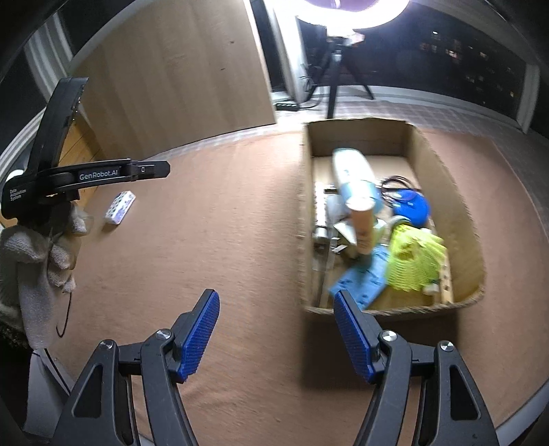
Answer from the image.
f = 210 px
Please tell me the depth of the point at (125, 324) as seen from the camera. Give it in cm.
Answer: Around 23.1 centimetres
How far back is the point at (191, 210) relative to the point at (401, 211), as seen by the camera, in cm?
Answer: Around 10.2 centimetres
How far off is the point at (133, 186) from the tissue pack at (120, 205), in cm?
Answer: Around 9.4 centimetres
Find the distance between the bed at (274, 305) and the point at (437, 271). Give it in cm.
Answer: Bed not found
